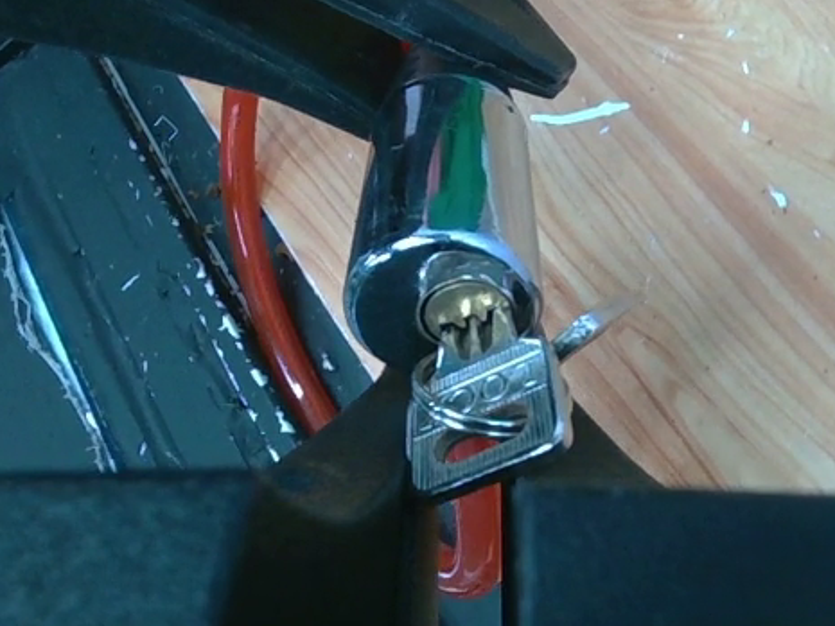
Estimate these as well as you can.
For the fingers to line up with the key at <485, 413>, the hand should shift 0.3 cm right.
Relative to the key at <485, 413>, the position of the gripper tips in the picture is higher.
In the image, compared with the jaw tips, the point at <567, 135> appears higher.
